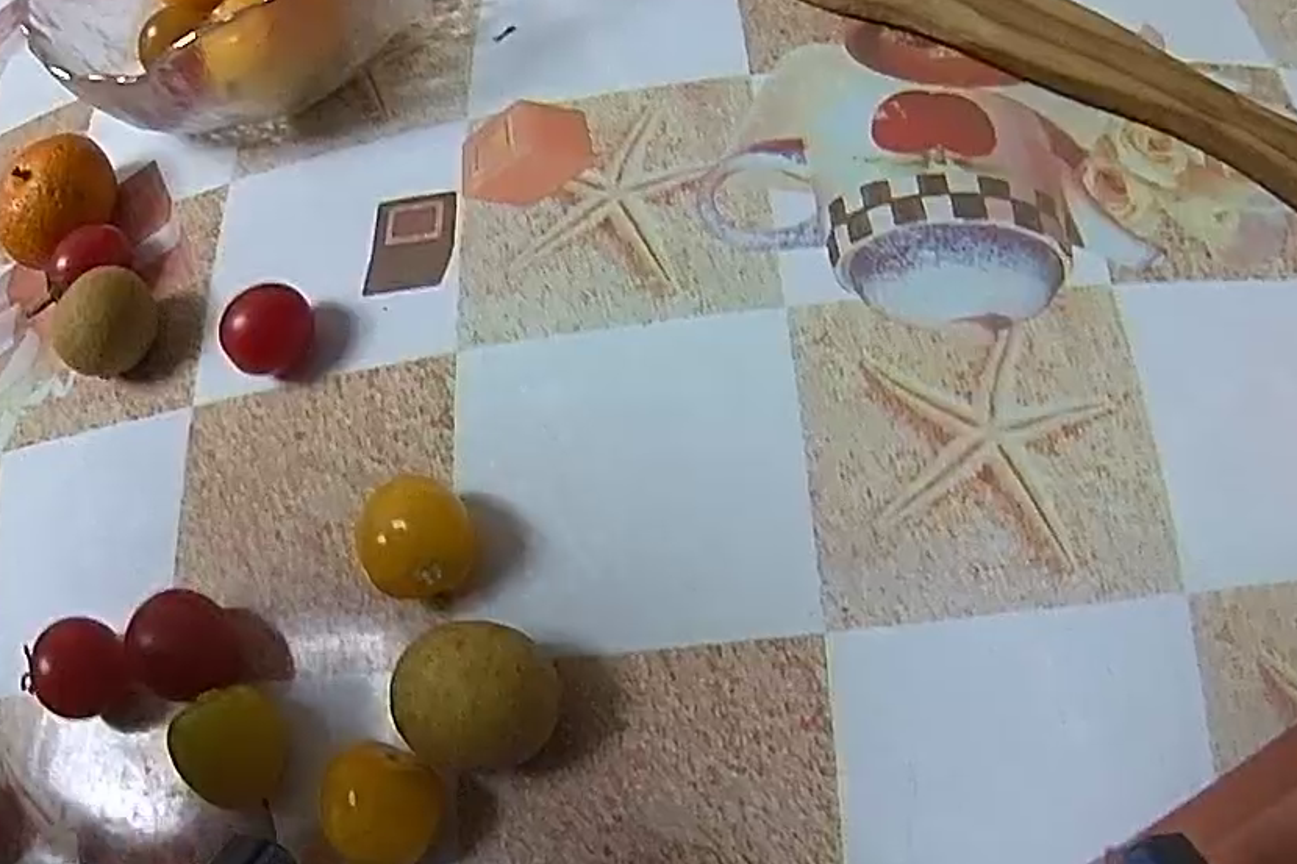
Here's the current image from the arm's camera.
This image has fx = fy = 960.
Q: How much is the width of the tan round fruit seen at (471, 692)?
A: approx. 2.7 centimeters
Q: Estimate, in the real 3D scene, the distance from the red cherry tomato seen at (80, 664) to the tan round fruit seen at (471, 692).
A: approx. 8.9 centimeters
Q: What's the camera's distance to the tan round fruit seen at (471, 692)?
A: approx. 14.2 centimeters
